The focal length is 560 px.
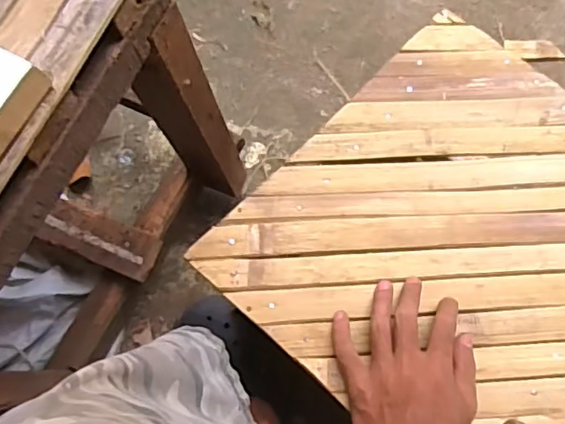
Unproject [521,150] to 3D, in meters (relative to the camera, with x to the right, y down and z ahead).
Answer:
(0.234, -0.061, 0.523)

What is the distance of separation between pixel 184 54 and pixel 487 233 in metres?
0.31

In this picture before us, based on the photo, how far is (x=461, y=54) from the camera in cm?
56.1

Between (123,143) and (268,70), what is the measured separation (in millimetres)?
257

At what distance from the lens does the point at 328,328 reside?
48.4 cm

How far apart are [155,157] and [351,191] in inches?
18.29

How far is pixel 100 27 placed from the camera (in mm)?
389

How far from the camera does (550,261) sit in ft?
1.58

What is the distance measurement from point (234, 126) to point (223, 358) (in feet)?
1.51

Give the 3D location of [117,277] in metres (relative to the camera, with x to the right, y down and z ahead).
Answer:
(-0.206, 0.083, 0.735)

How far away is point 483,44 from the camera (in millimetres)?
566

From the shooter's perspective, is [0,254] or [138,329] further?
[138,329]

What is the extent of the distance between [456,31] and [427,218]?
20.9 cm

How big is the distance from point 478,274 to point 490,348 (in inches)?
2.62

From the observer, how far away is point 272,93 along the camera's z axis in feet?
3.02

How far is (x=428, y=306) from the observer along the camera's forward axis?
476 mm

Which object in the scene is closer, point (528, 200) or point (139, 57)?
point (139, 57)

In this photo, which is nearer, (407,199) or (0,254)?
(0,254)

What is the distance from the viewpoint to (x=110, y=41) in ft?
1.32

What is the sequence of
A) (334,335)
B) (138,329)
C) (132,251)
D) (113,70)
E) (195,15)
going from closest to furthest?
(113,70)
(334,335)
(132,251)
(138,329)
(195,15)

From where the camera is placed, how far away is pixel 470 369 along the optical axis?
442 millimetres

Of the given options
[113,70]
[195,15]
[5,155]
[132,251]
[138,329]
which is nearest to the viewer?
[5,155]

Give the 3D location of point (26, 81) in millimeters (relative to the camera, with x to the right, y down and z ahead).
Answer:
(-149, -76, 355)
